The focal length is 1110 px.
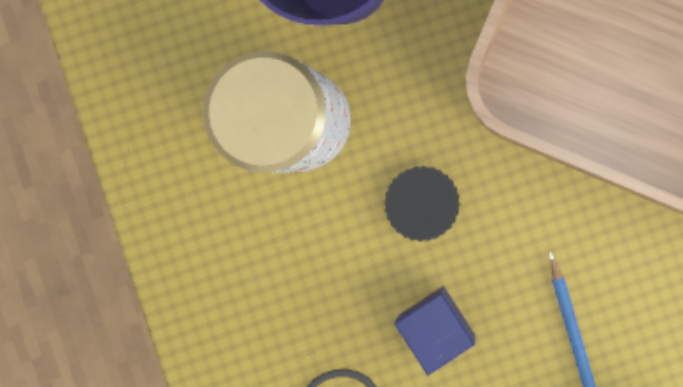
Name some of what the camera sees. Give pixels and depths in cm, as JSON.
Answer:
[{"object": "pen", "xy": [578, 347], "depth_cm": 70.3}, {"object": "cap", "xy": [421, 204], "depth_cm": 70.9}, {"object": "can", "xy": [275, 114], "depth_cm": 60.9}]

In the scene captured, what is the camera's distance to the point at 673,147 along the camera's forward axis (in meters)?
0.70

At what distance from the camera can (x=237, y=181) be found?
0.74 metres

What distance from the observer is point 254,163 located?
0.61 metres

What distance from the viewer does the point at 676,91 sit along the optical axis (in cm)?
69.6

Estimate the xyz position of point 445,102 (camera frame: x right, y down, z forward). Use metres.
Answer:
(0.067, -0.059, 0.718)

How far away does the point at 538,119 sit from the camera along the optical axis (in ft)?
2.32

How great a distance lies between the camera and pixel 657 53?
69.7 cm

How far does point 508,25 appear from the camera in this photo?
70.9 cm

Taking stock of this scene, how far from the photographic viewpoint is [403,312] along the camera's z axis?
28.15 inches
